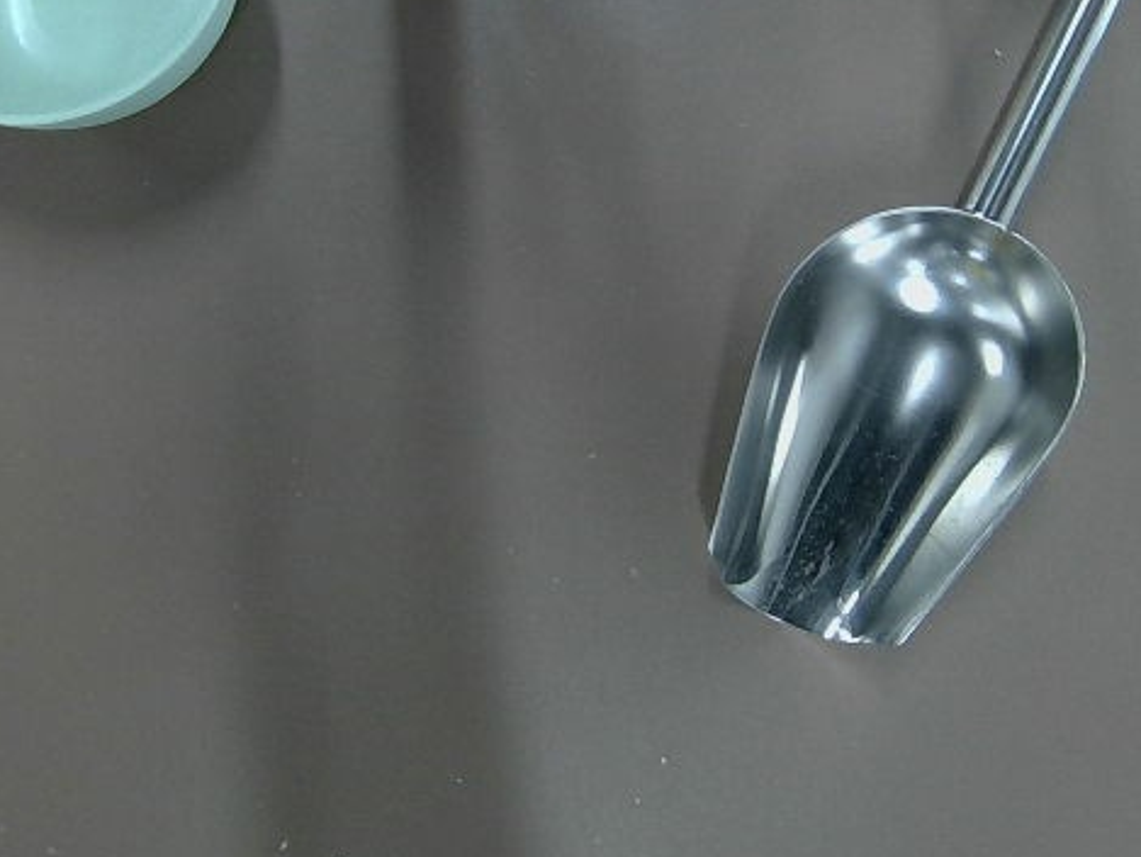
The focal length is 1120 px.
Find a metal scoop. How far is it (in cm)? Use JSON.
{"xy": [906, 444], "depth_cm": 36.7}
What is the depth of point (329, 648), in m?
0.40
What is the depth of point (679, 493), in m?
0.40
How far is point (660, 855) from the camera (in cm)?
38.5
